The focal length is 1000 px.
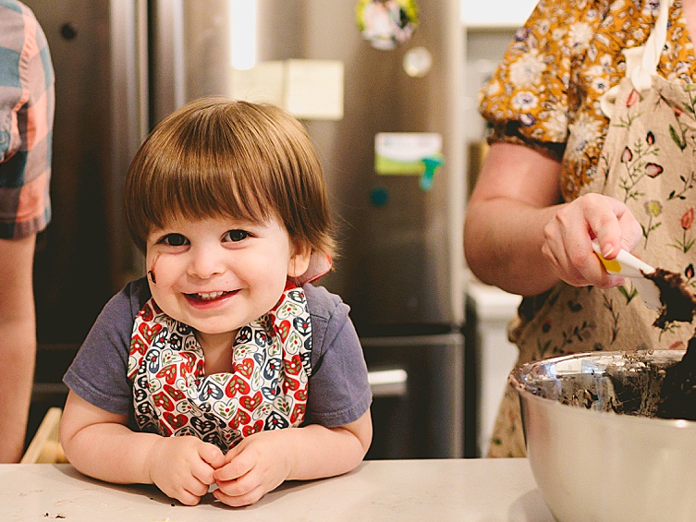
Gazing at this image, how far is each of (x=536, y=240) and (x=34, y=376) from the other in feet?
4.19

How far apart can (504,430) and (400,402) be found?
2.76 ft

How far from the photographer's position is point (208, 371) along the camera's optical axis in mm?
943

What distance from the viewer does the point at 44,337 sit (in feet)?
6.64

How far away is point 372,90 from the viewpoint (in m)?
2.07

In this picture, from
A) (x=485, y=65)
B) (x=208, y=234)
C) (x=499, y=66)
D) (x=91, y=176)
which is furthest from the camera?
(x=485, y=65)

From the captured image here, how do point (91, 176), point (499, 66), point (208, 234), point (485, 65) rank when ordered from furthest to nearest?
point (485, 65) > point (91, 176) > point (499, 66) > point (208, 234)

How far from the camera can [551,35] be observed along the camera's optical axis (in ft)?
3.99

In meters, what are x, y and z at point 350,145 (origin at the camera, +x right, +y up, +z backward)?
(0.00, 0.24, -2.08)

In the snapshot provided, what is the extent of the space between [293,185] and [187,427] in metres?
0.25

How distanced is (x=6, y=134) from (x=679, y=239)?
781 millimetres

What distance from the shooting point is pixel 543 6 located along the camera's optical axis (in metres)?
1.24

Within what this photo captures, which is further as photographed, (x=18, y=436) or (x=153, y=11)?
(x=153, y=11)

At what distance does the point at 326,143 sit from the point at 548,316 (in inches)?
36.0

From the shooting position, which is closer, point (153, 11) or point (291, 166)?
point (291, 166)

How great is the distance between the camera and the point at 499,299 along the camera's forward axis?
2268mm

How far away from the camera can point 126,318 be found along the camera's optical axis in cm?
94

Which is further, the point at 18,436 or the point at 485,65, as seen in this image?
the point at 485,65

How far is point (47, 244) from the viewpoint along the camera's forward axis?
200 cm

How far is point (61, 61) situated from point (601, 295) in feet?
4.02

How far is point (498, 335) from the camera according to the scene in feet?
7.51

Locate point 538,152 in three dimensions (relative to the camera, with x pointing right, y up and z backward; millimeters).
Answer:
(228, 132, -1231)

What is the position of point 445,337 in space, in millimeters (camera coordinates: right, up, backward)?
(205, -161, -2178)
